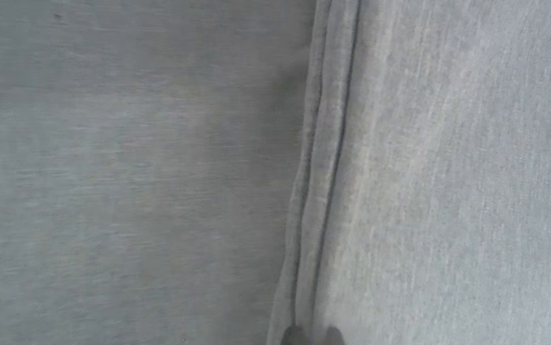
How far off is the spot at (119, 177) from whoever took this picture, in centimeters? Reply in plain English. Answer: Depth: 15.8 centimeters.
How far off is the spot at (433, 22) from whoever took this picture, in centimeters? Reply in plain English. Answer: Depth: 11.1 centimeters.
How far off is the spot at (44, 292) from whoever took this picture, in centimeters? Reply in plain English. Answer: Depth: 15.6 centimeters.
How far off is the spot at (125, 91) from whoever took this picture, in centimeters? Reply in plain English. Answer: Depth: 15.5 centimeters.
